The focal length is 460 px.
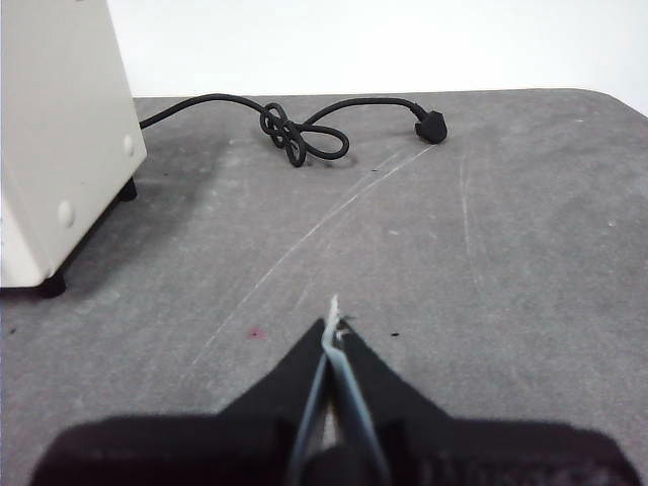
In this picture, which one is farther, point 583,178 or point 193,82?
point 193,82

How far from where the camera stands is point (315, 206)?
424 millimetres

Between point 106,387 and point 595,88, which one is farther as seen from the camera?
point 595,88

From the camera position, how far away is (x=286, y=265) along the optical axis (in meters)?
0.347

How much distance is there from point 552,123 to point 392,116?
0.202 m

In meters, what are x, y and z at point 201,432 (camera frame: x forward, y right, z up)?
(0.054, -0.015, -0.023)

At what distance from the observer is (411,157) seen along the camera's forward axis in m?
0.510

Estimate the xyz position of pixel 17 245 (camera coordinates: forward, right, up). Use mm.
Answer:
(269, -185, -2)

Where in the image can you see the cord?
(294,131)

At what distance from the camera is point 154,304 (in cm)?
31.4

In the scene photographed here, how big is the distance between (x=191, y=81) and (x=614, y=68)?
0.635 meters

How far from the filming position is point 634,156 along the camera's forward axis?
496 mm

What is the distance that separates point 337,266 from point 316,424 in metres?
0.248

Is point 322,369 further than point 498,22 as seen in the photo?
No

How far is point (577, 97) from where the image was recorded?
673 mm

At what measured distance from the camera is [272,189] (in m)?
0.451

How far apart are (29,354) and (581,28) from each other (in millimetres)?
750

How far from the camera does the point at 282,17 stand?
25.73 inches
